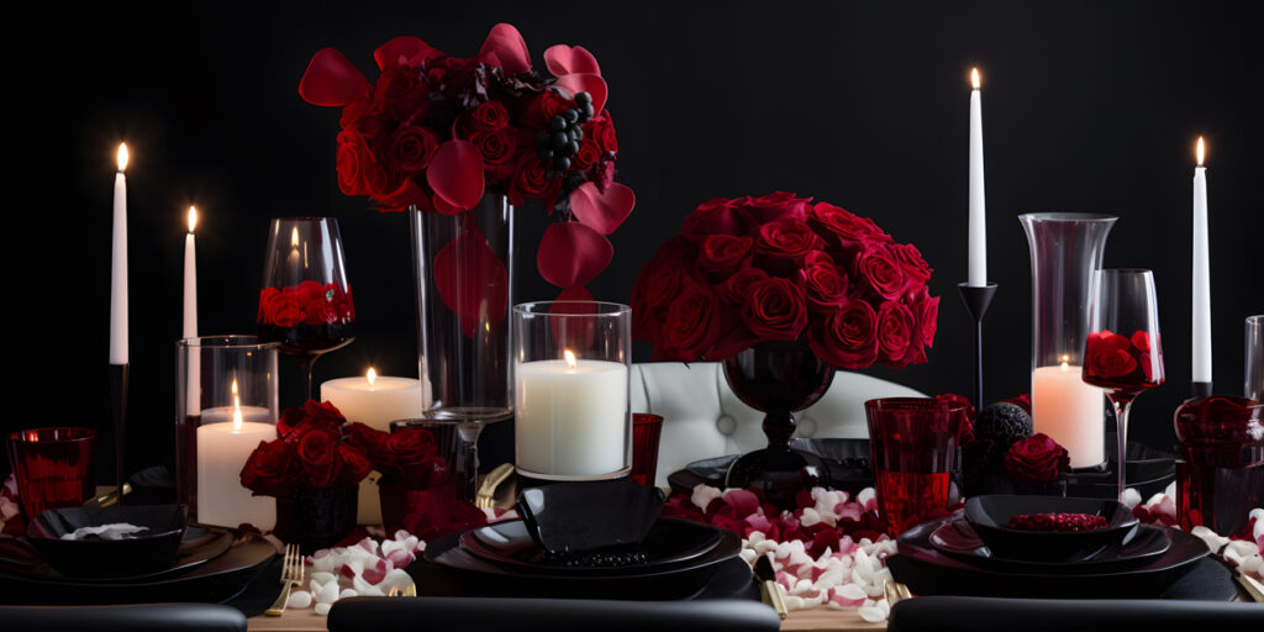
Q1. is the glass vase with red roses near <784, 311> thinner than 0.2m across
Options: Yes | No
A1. No

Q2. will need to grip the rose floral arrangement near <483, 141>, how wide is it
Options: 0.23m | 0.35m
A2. 0.35m

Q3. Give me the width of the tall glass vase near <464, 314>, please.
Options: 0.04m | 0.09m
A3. 0.09m

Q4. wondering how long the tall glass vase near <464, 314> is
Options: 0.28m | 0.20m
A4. 0.28m

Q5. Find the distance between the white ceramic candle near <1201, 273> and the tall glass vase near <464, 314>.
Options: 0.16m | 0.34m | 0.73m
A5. 0.73m

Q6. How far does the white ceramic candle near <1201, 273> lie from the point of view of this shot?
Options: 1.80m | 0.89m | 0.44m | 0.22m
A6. 1.80m

